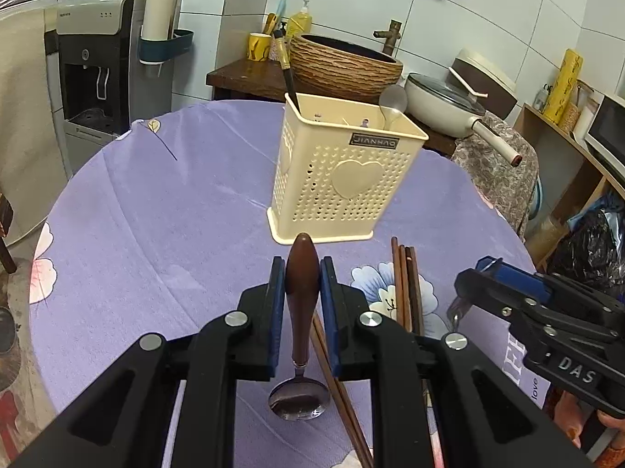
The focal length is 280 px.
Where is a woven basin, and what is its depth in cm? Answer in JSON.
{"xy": [343, 66], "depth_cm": 72.1}
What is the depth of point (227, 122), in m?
0.503
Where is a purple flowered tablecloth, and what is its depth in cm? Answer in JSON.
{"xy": [164, 217], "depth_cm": 30.2}
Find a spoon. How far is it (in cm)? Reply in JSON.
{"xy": [301, 263], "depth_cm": 11.4}
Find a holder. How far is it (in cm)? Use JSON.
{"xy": [343, 171], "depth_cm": 26.6}
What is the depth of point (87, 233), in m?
0.250
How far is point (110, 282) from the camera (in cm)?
21.8
